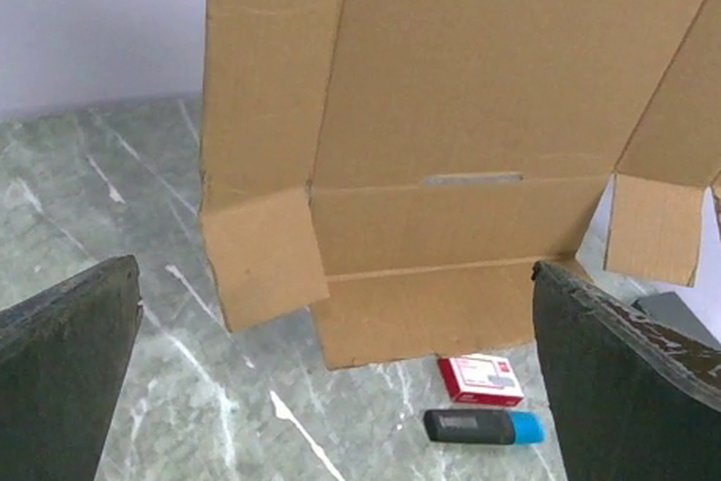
| remaining stroke from fingertips to the cardboard at (545, 2) | 16.5cm |
| TCP lateral offset to the cardboard at (545, 2) | 8.3cm to the right |
